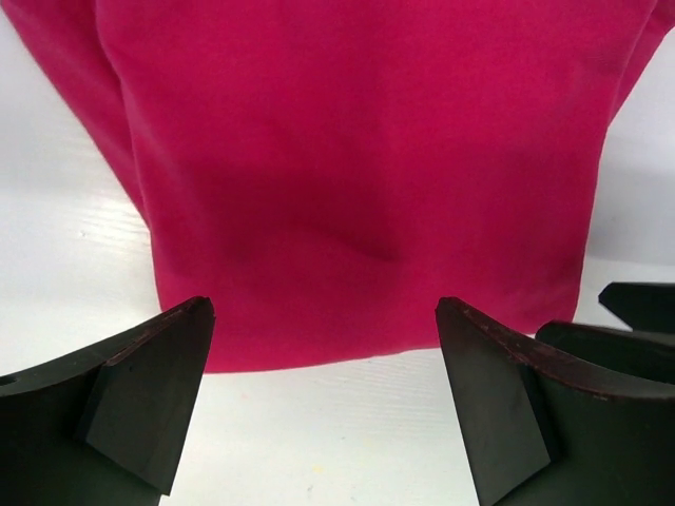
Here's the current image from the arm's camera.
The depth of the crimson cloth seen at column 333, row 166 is 174 millimeters.
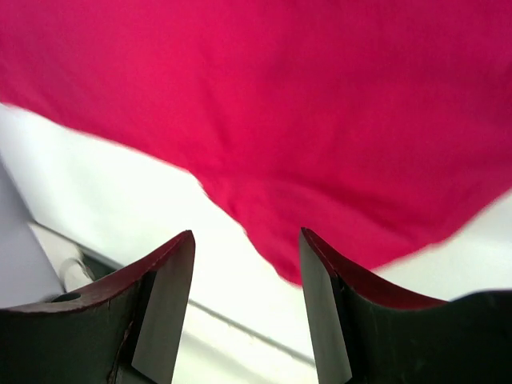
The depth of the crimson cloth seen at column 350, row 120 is 224 millimeters.
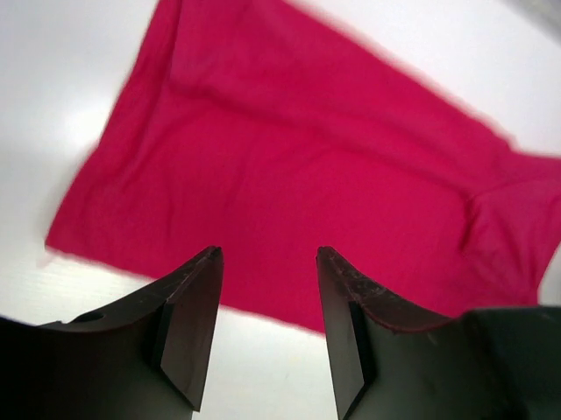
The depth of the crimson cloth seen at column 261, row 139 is 348 millimeters.
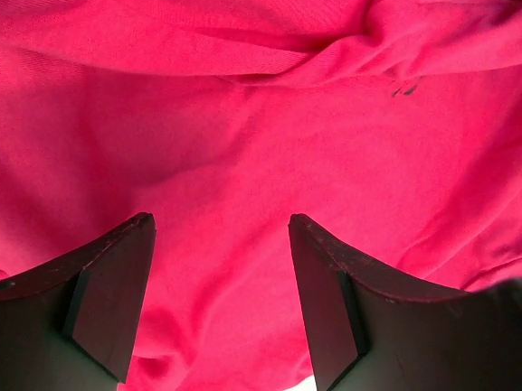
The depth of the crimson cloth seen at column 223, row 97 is 149 millimeters.
